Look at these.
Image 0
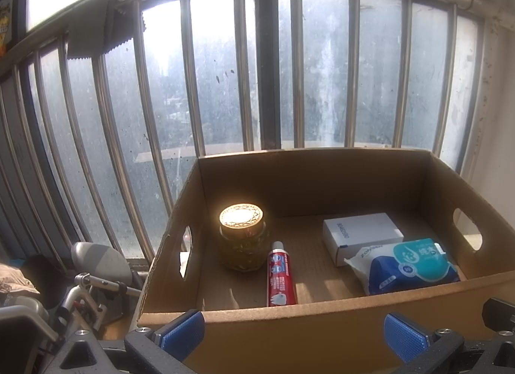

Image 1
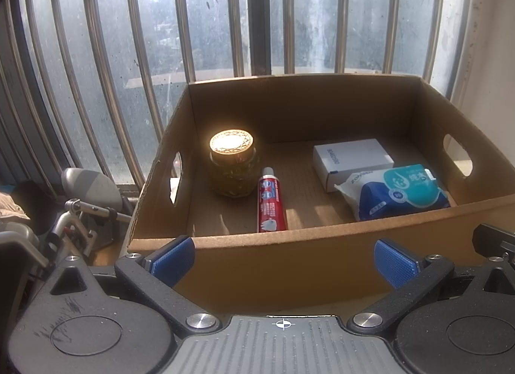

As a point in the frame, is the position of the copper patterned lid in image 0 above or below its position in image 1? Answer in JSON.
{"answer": "below"}
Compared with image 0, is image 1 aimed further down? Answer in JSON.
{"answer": "yes"}
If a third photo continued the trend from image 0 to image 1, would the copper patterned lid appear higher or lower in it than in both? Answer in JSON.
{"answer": "higher"}
